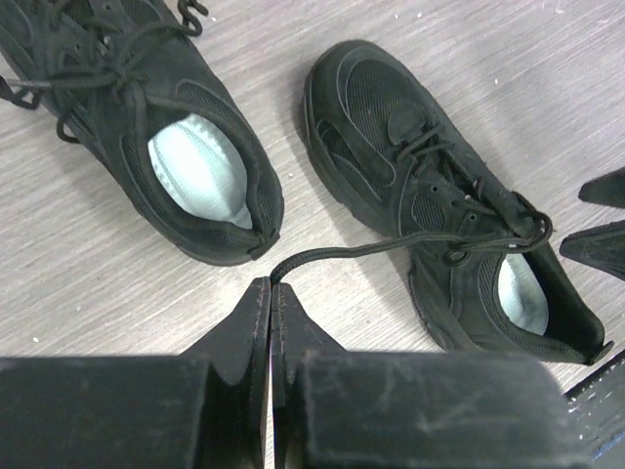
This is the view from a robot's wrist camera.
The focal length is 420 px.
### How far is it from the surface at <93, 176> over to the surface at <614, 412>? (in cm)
approximately 52.1 centimeters

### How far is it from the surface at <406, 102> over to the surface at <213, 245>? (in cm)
approximately 16.4 centimeters

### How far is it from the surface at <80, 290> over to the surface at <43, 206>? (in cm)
approximately 6.6 centimeters

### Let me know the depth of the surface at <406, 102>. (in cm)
approximately 29.0 centimeters

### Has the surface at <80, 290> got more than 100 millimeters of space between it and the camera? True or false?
true

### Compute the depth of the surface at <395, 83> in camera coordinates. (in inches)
approximately 11.5 inches

